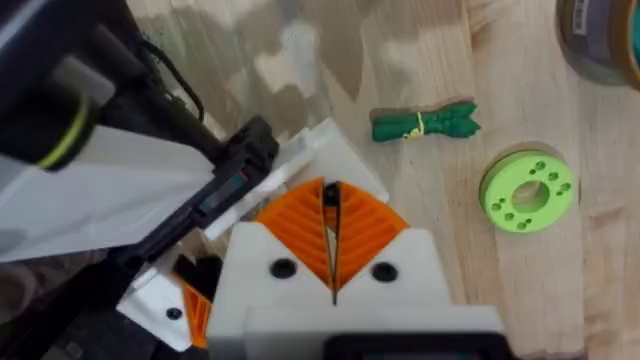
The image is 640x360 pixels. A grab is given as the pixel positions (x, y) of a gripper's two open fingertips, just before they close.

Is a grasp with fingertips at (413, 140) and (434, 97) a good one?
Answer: Yes

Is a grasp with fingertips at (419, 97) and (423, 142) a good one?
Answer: Yes

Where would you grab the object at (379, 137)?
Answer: [[419, 141], [423, 100]]

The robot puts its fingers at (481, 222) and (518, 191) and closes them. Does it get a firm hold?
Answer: Yes

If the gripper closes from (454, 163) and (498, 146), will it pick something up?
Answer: No

